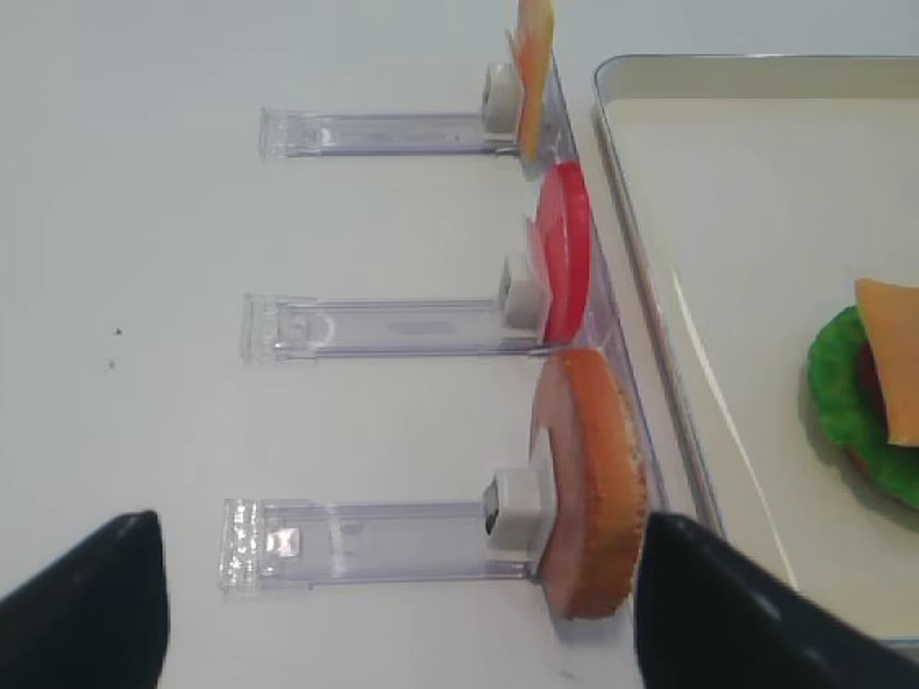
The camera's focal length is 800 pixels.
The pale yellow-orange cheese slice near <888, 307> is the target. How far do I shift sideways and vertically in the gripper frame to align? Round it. It's 21 centimeters right and 4 centimeters down.
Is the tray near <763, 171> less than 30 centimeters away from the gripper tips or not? no
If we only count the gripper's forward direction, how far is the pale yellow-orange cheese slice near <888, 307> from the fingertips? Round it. About 23 centimeters, forward only.
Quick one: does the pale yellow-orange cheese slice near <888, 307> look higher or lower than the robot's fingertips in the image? The pale yellow-orange cheese slice near <888, 307> is higher in the image.
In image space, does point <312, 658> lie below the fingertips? Yes.
